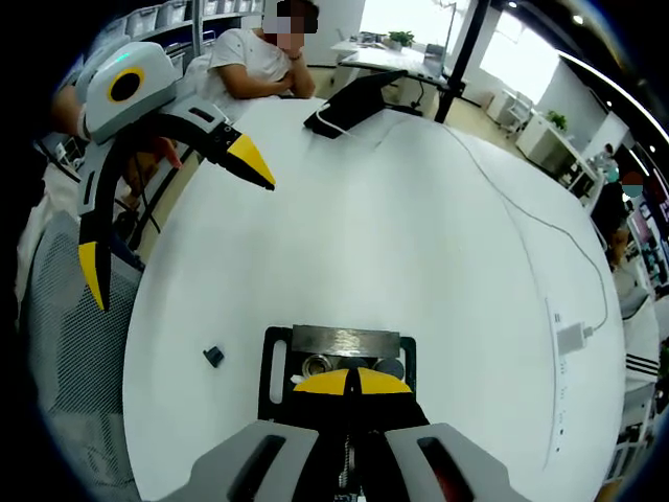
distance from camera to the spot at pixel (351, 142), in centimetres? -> Looks like 33.4 cm.
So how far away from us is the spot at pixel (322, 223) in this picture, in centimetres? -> That's 24.7 cm.
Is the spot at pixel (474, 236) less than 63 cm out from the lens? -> yes
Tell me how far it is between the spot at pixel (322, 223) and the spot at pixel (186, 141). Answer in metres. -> Straight line: 0.168 m.
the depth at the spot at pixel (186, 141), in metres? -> Somewhere near 0.124 m.
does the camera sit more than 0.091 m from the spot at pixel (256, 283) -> yes
